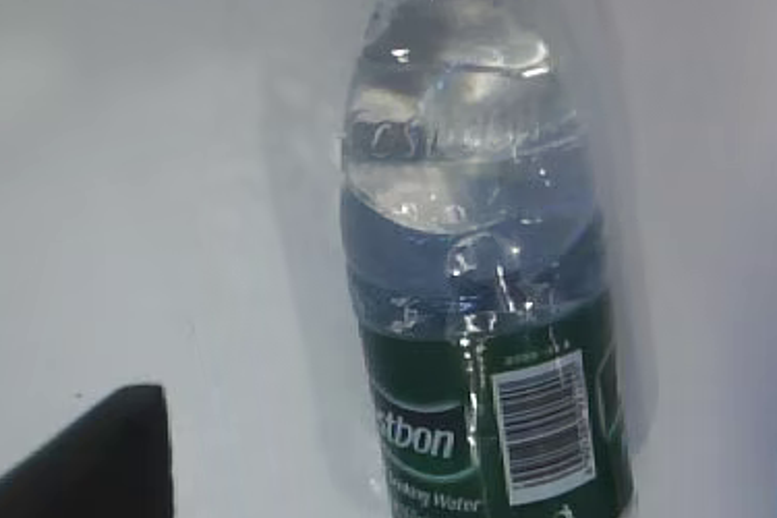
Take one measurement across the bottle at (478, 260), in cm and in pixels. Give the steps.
True size ≈ 5.5 cm
Edges: (351, 279), (603, 243)
Size in the image = sqrt((603 - 351)^2 + (279 - 243)^2) = 255 px
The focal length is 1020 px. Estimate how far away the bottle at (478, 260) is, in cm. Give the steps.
Distance = focal length * true size / size in the image = 1020 * 5.5 / 255 = 22.0 cm
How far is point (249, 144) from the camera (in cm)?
25.5
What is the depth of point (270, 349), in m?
0.270
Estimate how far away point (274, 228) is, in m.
0.261
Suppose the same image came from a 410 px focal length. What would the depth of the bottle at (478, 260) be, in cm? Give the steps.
Distance = focal length * true size / size in the image = 410 * 5.5 / 255 = 8.8 cm
